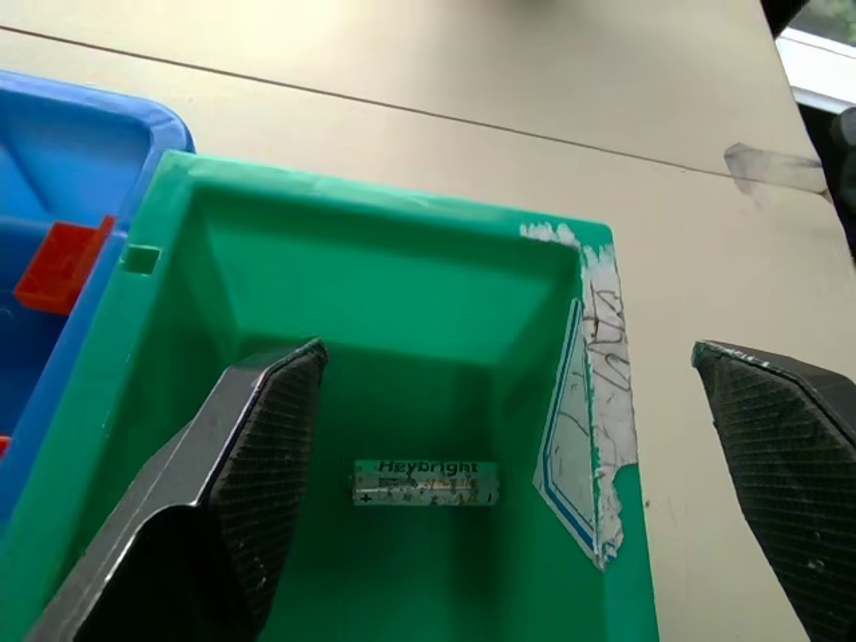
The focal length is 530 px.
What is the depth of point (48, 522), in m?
0.097
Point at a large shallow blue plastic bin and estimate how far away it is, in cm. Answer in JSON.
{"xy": [87, 137], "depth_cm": 16.3}
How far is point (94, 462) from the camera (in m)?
0.103
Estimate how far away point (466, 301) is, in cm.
16.8
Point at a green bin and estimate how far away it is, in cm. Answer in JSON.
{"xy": [352, 261], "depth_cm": 15.5}
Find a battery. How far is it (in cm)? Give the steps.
Pixel: (384, 482)
Edges: (353, 483), (498, 483)
Apparent size = 498 - 353 = 145 px
Real size ~ 4.9 cm
Depth = focal length * real size / apparent size = 530 * 4.9 / 145 = 17.9 cm
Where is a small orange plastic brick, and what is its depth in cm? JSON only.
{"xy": [55, 277], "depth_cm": 16.6}
